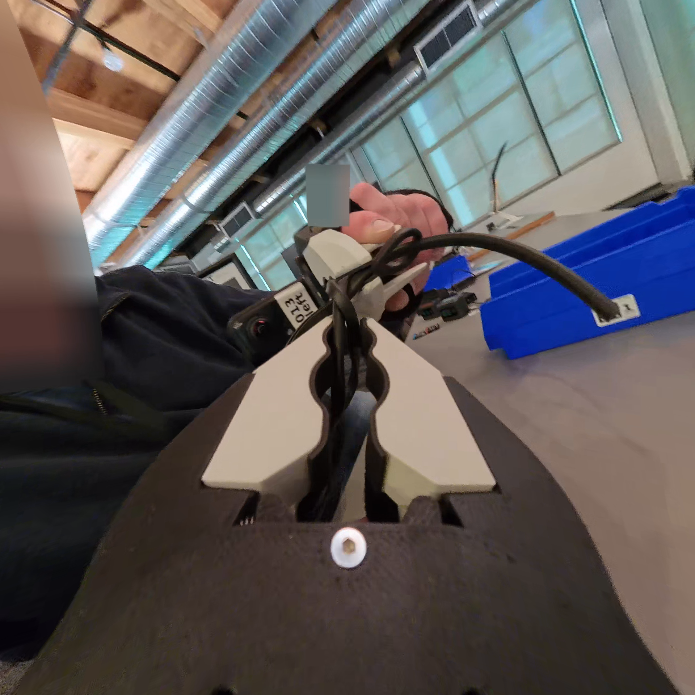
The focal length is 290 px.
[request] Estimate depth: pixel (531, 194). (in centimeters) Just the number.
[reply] 427.1
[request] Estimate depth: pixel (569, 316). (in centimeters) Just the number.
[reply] 38.3
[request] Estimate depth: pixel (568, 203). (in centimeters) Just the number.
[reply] 416.6
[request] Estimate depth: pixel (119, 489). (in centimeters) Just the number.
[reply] 28.2
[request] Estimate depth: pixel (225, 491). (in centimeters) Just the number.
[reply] 6.2
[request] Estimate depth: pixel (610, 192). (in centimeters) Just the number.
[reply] 399.0
